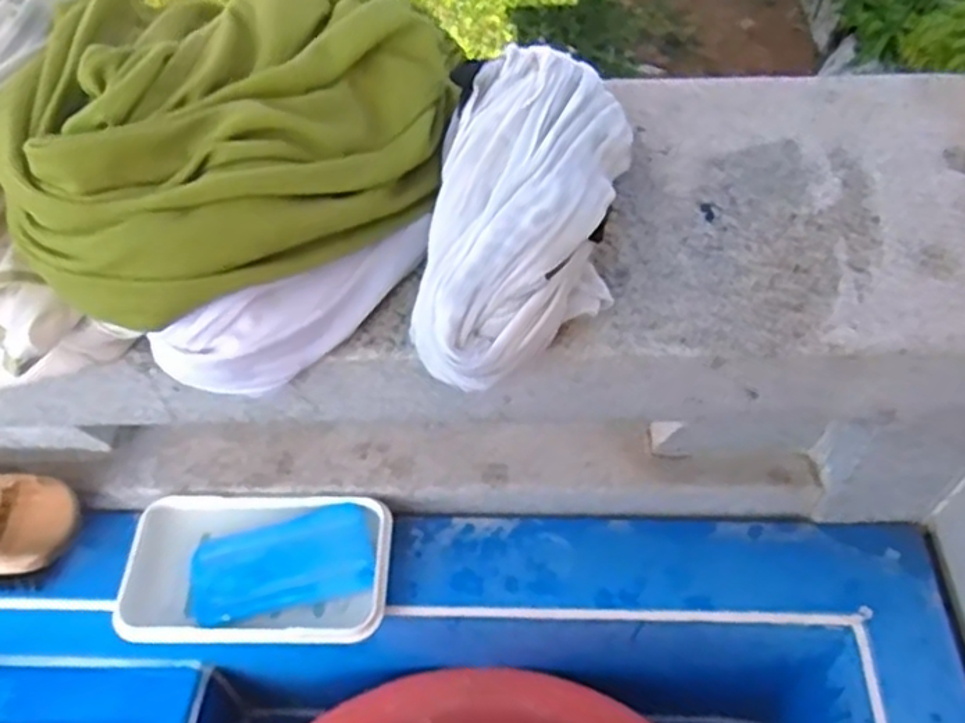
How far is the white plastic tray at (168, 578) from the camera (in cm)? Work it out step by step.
Opposite edges: (125, 568), (389, 570)
Actual size ≈ 15.4 cm
Size in the image = √((389 − 125)² + (570 − 568)²) = 264 px
Focal length ≈ 880 px
Distance = focal length × actual size / size in the image = 880 × 15.4 / 264 = 51.3 cm
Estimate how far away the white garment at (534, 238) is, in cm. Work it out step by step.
Opposite edges: (545, 45), (479, 389)
Actual size ≈ 14.9 cm
Size in the image = √((545 − 479)² + (389 − 45)²) = 350 px
Distance = focal length × actual size / size in the image = 880 × 14.9 / 350 = 37.5 cm
